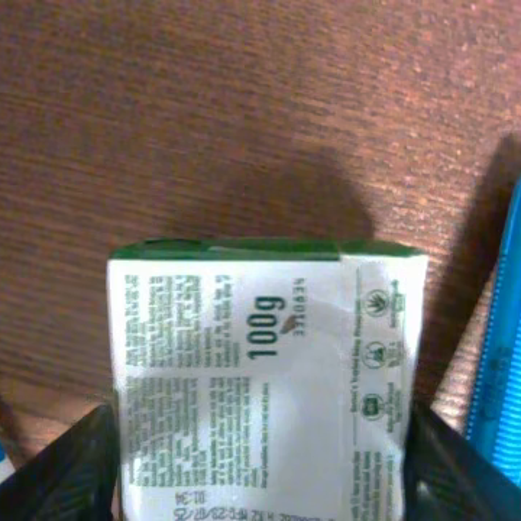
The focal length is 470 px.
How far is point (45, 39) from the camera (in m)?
0.104
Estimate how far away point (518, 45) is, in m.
0.104
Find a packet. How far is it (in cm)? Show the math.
Location: (265, 326)
Opposite edges: (116, 379), (411, 379)
Size in pixels = 411 − 116 = 295 px
True size ≈ 5.0 cm
Depth = focal length × true size / size in pixels = 470 × 5.0 / 295 = 8.0 cm
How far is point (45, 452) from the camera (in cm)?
7.2
